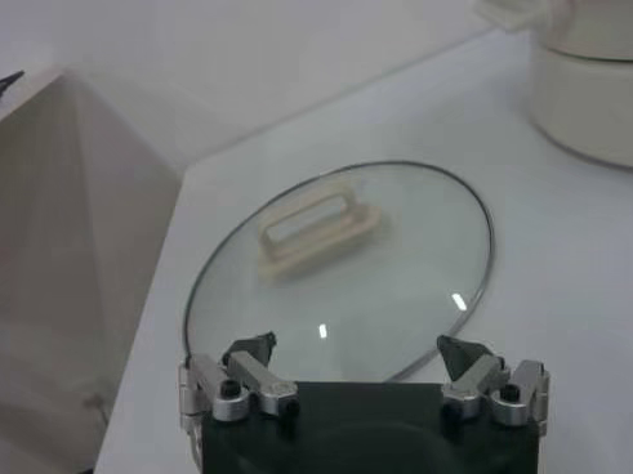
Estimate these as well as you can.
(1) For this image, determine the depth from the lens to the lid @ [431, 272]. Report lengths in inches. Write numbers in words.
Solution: thirteen inches
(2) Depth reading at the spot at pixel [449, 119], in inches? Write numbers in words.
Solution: nineteen inches
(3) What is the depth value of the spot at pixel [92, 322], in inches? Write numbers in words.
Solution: thirty-five inches
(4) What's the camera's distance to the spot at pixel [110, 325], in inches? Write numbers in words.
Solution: thirty-five inches
